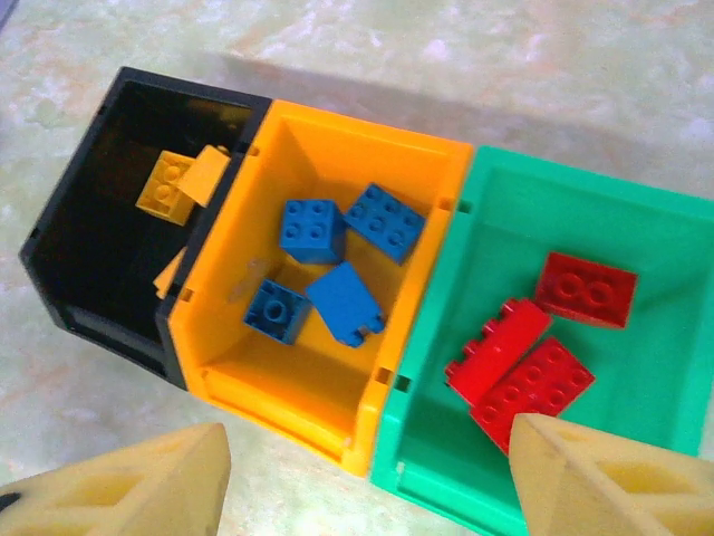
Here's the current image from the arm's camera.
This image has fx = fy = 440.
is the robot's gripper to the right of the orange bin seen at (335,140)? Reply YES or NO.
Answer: YES.
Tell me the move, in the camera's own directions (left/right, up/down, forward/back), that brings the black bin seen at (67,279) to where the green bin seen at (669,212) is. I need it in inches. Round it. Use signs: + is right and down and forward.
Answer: (+13, -1, -4)
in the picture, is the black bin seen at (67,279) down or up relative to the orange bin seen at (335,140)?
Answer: down
